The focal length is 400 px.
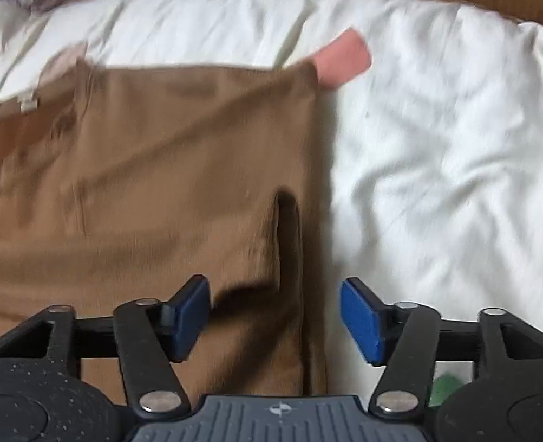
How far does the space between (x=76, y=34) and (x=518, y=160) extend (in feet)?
1.47

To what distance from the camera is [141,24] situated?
1.196ft

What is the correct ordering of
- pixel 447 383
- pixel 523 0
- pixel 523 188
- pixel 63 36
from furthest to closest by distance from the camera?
pixel 63 36
pixel 523 0
pixel 523 188
pixel 447 383

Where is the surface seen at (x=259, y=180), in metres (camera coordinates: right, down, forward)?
(-0.007, -0.023, 0.229)

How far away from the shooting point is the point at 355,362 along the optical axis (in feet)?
0.61

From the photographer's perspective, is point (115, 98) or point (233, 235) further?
point (115, 98)

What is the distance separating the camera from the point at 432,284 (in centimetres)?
18.8

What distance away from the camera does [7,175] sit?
0.30 m

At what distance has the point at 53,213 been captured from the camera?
0.27 meters

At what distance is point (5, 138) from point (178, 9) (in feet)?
0.72

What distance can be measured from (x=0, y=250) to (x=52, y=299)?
0.258 feet

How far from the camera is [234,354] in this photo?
18.4cm

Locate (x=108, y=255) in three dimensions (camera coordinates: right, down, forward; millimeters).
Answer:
(-102, 23, 239)

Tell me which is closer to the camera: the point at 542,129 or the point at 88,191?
the point at 542,129

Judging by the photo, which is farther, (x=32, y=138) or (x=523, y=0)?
(x=32, y=138)

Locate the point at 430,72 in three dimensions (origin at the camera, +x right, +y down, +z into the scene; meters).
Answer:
(0.105, -0.097, 0.241)

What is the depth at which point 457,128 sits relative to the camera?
220 mm

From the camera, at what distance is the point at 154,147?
0.872 feet

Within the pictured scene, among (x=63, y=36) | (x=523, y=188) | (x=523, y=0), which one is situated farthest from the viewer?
(x=63, y=36)

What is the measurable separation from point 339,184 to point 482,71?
125 millimetres

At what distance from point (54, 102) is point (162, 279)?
0.753ft

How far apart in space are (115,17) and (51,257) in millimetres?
284

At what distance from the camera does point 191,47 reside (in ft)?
1.06
